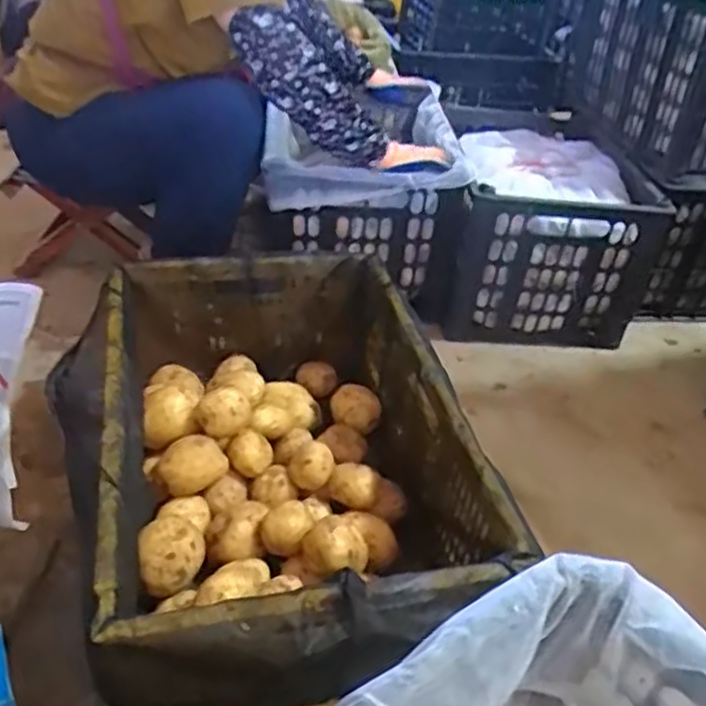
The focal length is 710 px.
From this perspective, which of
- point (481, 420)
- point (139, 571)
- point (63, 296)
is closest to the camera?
point (139, 571)

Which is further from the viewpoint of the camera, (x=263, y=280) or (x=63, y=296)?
(x=63, y=296)

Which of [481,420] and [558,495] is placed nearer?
[558,495]

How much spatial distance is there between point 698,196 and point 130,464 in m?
1.05

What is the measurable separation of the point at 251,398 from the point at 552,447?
468mm

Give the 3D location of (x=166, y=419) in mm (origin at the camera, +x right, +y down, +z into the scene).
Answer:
(-236, 84, 899)

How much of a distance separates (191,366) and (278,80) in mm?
436

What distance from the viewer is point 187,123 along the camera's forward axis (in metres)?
1.11

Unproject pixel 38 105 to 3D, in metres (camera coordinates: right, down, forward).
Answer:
(-0.461, -0.363, 1.043)

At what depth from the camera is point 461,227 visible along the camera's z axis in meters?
1.21

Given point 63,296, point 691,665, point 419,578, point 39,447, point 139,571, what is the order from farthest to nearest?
point 63,296, point 39,447, point 139,571, point 419,578, point 691,665

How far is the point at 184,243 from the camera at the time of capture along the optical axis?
128.9 cm

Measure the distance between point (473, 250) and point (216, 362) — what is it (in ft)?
1.56

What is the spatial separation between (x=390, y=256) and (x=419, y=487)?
1.636 ft

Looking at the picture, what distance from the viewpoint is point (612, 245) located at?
119.3cm

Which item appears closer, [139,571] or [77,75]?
[139,571]

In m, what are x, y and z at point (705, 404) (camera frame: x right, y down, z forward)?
(0.595, 0.087, 1.200)

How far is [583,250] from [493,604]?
81.4 centimetres

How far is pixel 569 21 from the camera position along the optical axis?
2.31 metres

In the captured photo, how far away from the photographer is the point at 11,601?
0.79 metres

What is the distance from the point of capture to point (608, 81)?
1434 millimetres

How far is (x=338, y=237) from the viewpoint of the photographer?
1.21 meters

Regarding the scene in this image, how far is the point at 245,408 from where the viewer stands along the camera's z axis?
90.1cm
